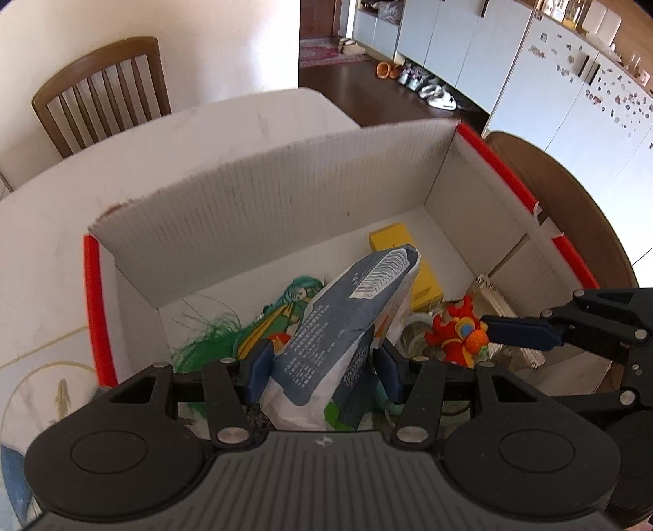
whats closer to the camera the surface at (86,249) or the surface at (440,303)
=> surface at (86,249)
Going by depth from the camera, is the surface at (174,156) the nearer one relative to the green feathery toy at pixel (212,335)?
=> No
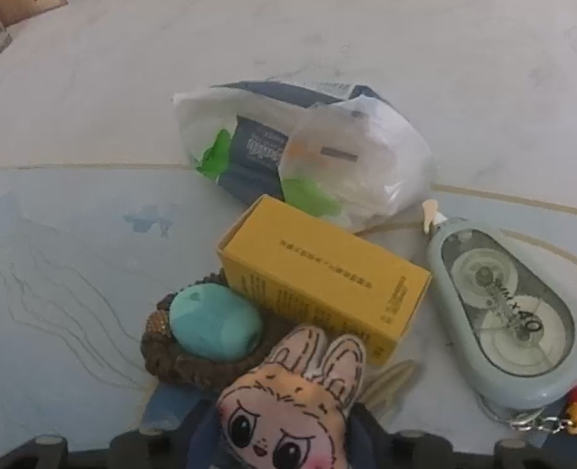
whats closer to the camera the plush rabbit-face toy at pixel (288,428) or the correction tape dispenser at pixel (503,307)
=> plush rabbit-face toy
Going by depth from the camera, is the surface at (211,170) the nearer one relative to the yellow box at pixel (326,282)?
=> No
